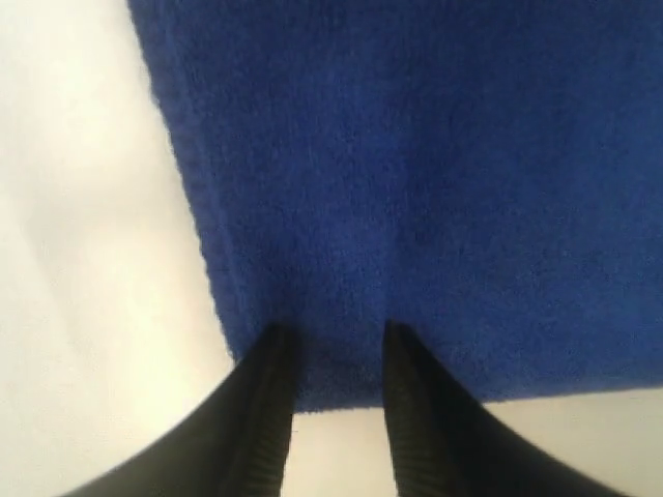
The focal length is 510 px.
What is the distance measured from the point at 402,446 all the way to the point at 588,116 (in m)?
0.082

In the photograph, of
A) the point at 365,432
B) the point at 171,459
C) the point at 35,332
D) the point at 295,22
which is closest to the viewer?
the point at 171,459

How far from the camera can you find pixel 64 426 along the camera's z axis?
0.138m

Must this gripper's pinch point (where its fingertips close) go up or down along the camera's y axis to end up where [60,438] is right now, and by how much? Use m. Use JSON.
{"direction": "down", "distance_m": 0.026}

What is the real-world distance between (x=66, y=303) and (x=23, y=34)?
0.061 metres

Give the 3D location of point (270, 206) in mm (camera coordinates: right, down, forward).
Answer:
(-13, -4, 116)

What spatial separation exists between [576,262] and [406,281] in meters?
0.044

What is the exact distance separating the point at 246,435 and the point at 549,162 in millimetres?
90

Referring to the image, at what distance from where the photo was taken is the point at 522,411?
155 mm

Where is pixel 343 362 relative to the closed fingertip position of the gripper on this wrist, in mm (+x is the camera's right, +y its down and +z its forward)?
(2, 5, 16)

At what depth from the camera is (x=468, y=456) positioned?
0.068 meters

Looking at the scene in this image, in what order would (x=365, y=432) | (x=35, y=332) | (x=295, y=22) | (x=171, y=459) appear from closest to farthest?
1. (x=171, y=459)
2. (x=295, y=22)
3. (x=35, y=332)
4. (x=365, y=432)

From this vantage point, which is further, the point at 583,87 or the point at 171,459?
the point at 583,87

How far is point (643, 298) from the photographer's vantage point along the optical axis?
0.451 ft

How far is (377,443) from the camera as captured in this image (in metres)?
0.152

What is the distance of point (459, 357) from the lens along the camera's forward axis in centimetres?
13.9

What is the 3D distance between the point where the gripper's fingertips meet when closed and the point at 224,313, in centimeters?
3.1

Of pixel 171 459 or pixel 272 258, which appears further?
pixel 272 258

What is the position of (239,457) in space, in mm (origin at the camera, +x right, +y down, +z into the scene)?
(-12, 30, 67)

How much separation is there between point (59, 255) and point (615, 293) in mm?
140

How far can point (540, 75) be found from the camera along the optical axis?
0.111 meters

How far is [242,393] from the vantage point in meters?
0.085

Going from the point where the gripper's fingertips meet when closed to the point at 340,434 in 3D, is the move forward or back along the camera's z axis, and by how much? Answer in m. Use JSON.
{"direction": "forward", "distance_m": 0.030}

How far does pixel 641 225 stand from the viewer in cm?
12.8

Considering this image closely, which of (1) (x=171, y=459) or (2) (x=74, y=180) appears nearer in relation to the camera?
(1) (x=171, y=459)

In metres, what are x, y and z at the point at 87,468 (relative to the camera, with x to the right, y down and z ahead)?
(-0.067, 0.068, 0.143)

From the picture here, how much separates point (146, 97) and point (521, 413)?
136 millimetres
